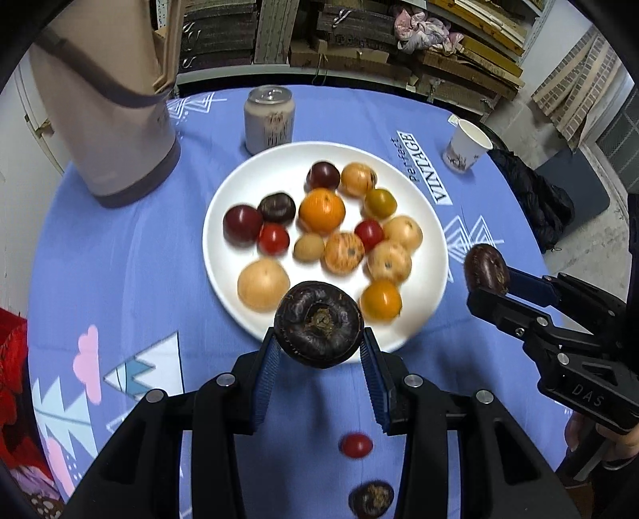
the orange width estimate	4.4 cm
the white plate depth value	20.7 cm
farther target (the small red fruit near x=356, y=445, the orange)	the orange
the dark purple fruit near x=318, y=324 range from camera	10.8 cm
